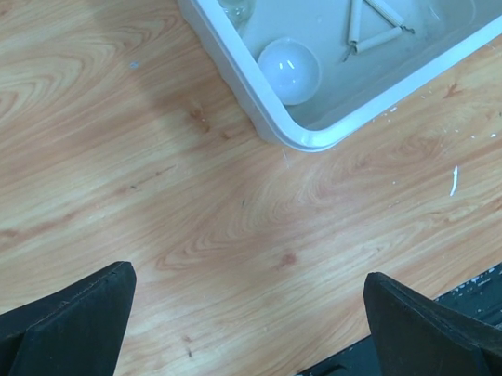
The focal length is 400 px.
**For alignment with the white triangle, what lateral step should the arm take (millimetres)?**
right by 131

**Is the white dome less than 690 millimetres from where the fingers end? True or false?**
true

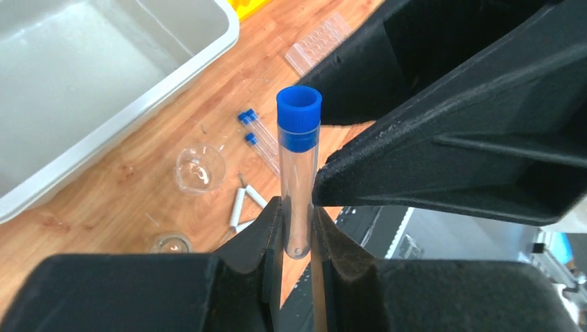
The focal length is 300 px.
**Is the thin round tube at (299, 187) less than 29 millimetres from where the fingers end? True or false?**
false

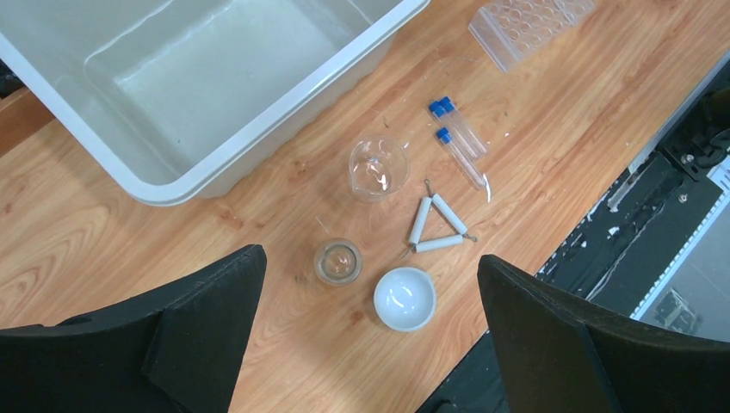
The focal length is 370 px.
**Is the large white bin at (198, 77) less than 780 millimetres from where the fingers end? True or false?**
true

